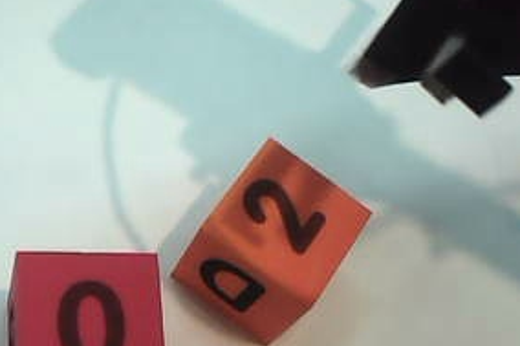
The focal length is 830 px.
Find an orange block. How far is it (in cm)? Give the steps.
Pixel: (264, 259)
Endpoints: (222, 313), (322, 175)
Apparent size = √((322 − 222)² + (313 − 175)²) = 170 px
Real size ≈ 6.8 cm
Depth = focal length × real size / apparent size = 830 × 6.8 / 170 = 33.2 cm
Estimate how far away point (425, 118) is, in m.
0.411
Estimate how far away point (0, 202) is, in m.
0.347
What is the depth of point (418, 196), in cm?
39.0
